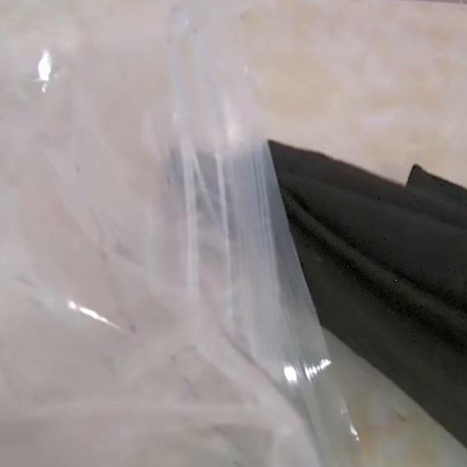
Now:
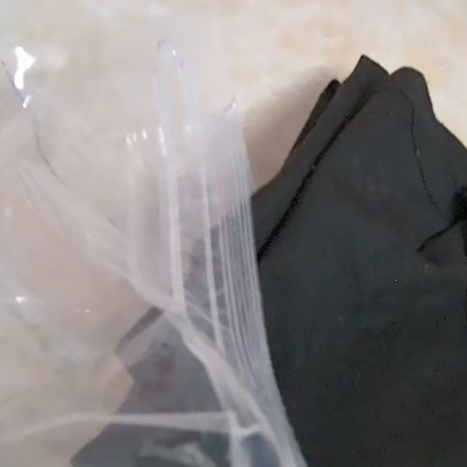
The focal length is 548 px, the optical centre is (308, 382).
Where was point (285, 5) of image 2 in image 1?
[371, 108]
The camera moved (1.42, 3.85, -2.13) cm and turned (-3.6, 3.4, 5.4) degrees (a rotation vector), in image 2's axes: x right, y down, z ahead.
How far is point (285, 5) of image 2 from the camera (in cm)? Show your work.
Match in image 1: (371, 108)
Lens distortion: small, but non-square pixels can throw off triangulation
Depth ~ 28.5 cm
